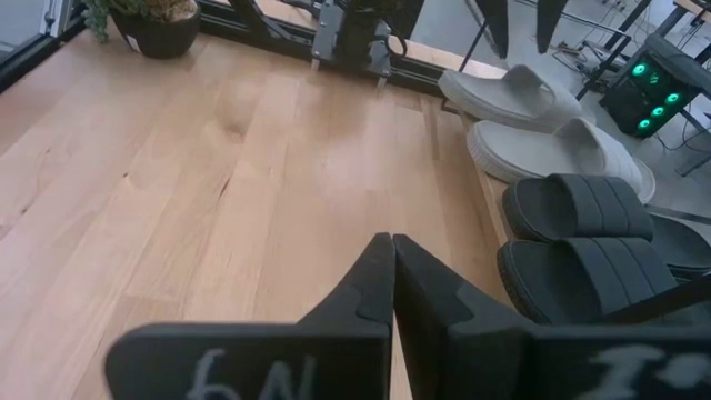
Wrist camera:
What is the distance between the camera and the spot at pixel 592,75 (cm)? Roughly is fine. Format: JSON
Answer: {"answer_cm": 333}
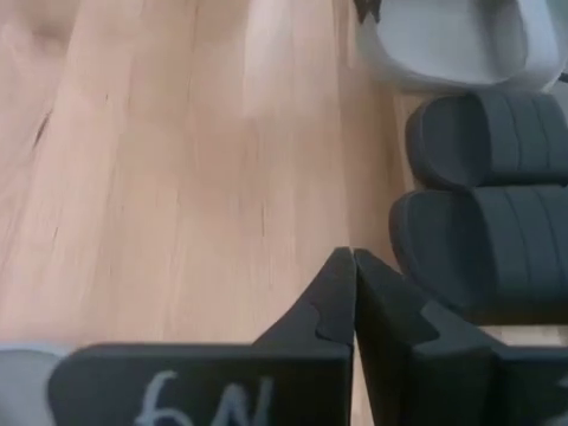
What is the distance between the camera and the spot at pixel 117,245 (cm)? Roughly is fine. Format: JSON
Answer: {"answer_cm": 27}
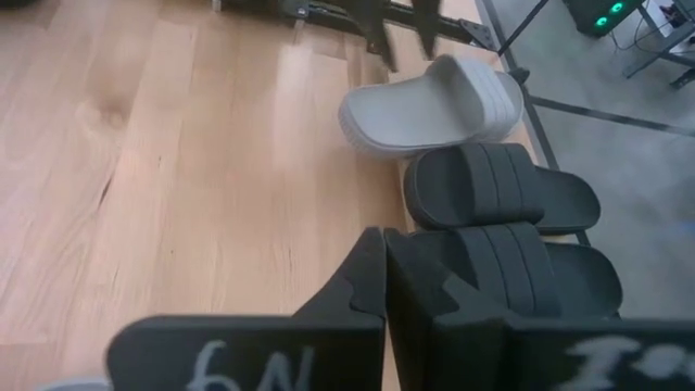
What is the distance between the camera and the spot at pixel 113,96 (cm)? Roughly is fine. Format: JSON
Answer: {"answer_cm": 35}
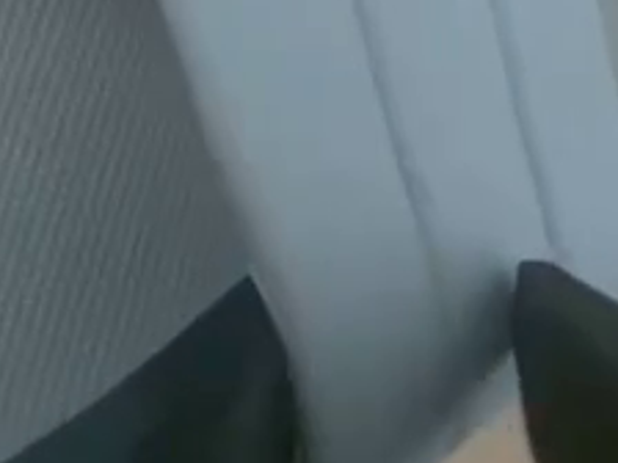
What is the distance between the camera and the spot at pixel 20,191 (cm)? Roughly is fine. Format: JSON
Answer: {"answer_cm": 13}
